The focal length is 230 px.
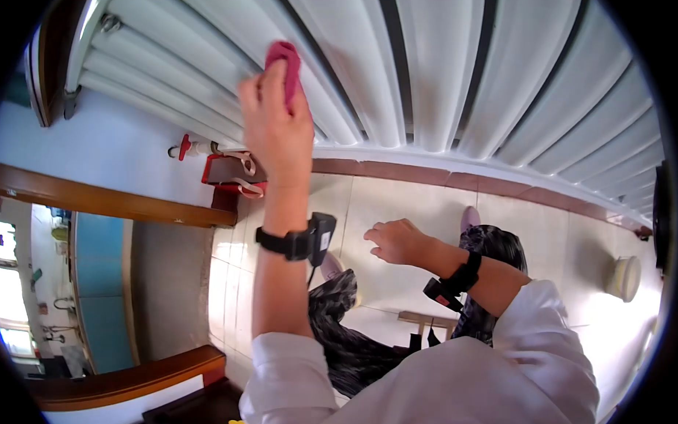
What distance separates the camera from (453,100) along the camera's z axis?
225 mm

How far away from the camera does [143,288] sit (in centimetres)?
142.3

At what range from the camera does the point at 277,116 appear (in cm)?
18.4

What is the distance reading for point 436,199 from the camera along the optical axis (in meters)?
0.777

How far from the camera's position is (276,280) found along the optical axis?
248 mm

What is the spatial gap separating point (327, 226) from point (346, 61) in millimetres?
201

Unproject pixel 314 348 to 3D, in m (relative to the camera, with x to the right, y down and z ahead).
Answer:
(-0.030, 0.179, 0.255)

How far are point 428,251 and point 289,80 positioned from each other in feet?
0.922

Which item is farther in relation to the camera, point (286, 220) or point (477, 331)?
point (477, 331)

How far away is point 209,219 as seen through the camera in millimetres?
990

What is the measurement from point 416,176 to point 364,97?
21.34 inches

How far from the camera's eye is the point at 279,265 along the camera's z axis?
24.8 cm

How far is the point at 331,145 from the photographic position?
1.504 feet

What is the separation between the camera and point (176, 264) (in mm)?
1222

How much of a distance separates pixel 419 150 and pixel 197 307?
1439mm

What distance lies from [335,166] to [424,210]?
0.399 m

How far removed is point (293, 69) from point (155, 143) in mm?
801

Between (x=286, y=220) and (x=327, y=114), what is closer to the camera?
(x=286, y=220)

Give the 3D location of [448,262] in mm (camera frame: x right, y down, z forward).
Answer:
(159, 71, 292)

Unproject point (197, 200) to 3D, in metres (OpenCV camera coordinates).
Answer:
(-0.620, -0.055, 0.855)
